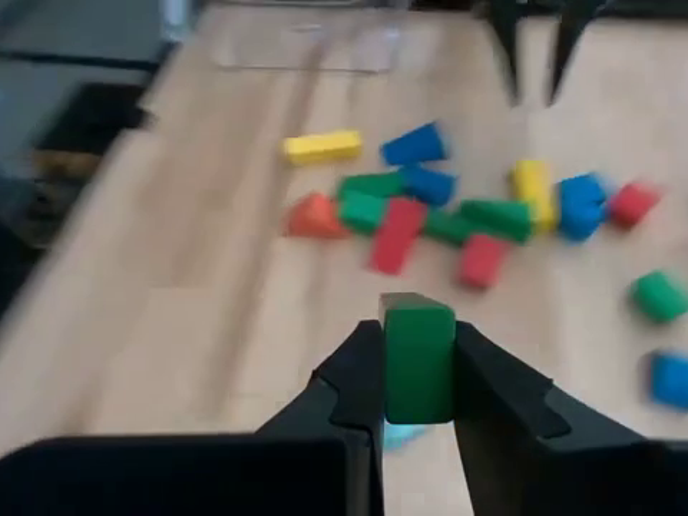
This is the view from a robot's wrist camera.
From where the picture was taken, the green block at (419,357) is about 9.3 cm away.
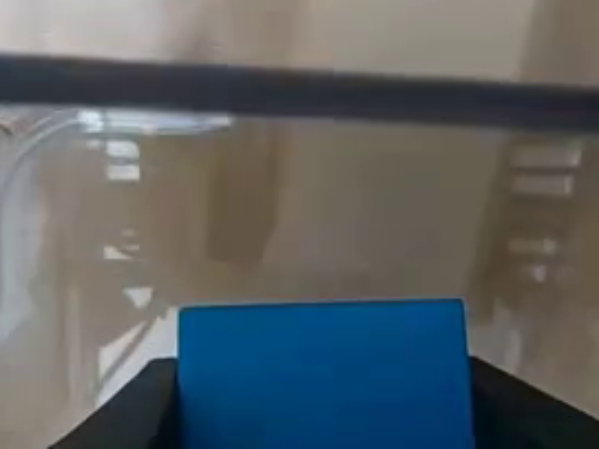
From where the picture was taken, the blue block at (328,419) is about 9.0 cm away.
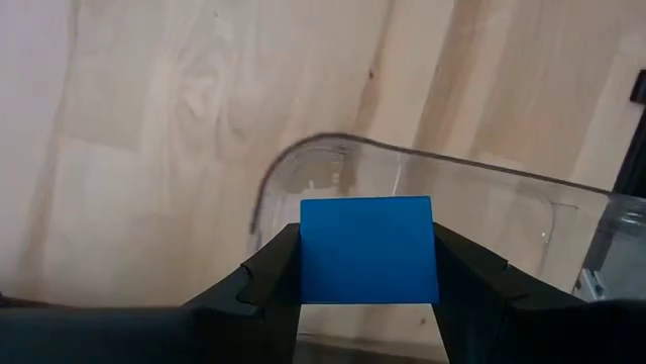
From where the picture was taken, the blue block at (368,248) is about 9.0 cm away.
